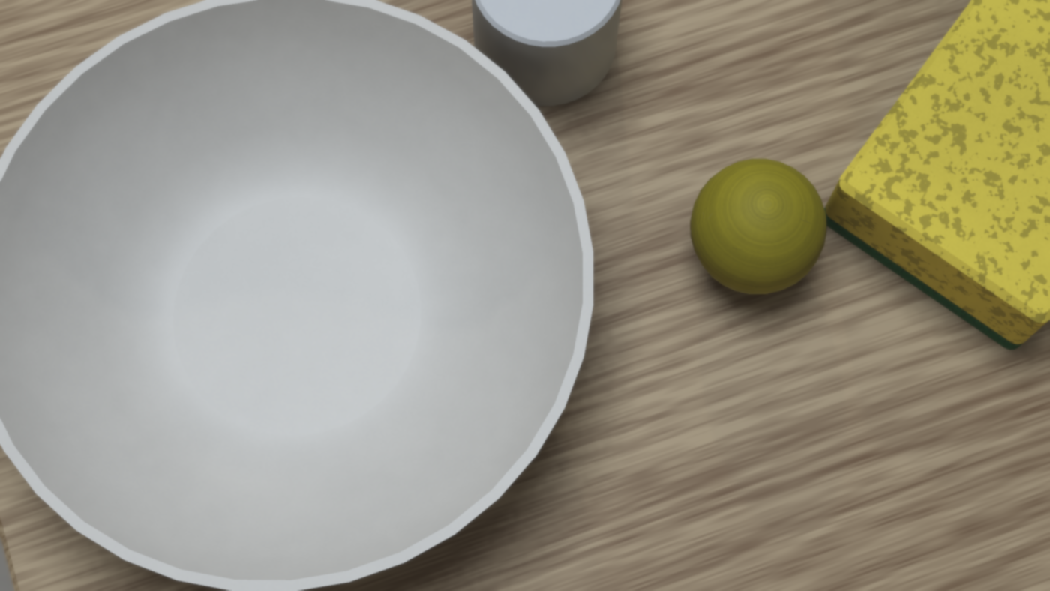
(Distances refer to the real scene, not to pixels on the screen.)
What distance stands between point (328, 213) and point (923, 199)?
0.178m

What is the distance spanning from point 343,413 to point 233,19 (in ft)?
0.397

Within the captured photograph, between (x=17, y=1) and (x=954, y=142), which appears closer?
(x=954, y=142)

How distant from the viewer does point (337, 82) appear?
0.515 metres

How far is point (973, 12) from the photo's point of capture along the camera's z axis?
1.671 feet

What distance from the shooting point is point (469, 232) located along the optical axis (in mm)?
513

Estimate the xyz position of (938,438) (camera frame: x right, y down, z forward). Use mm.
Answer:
(123, 43, 506)

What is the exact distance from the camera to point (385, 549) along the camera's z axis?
1.503 ft

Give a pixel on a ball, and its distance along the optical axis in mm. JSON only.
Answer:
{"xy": [758, 226], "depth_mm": 484}

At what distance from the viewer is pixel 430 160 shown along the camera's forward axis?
516mm

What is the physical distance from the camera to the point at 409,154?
519mm

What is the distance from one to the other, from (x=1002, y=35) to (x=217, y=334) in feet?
0.826

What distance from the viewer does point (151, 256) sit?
516 mm

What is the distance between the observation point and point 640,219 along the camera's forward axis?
52.6 centimetres

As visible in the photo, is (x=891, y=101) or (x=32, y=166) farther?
(x=891, y=101)

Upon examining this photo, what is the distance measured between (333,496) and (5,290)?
0.362ft

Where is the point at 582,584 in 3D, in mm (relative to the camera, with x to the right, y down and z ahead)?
(17, 84, 494)
